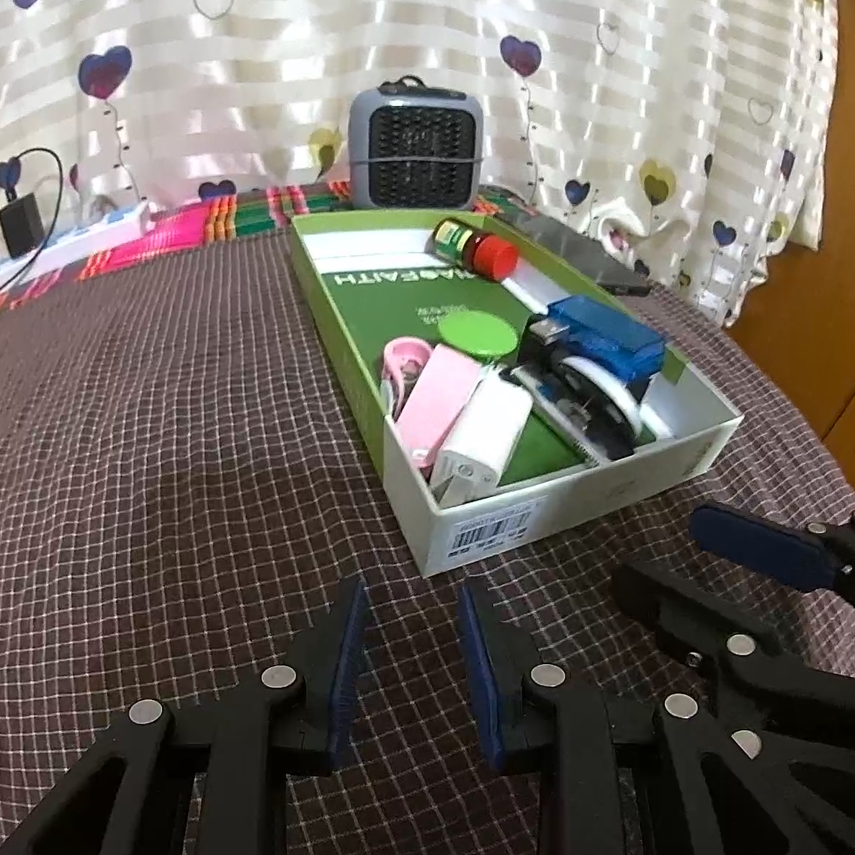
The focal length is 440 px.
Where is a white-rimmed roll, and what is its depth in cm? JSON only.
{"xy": [603, 398], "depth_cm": 15.3}
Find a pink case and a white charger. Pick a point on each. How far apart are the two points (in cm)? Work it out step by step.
Pink case: at (438, 402), depth ≈ 13.8 cm
White charger: at (485, 438), depth ≈ 12.7 cm
Gap across the image ≈ 1.8 cm
Depth gap = 13.8 - 12.7 = 1.1 cm
Total distance = √(gap across the image² + depth gap²) = √(1.8² + 1.1²) = 2.1 cm
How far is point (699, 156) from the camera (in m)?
0.409
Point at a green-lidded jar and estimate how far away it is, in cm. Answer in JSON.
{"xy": [477, 335], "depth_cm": 16.9}
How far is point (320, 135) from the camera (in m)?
0.398
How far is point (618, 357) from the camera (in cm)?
14.7
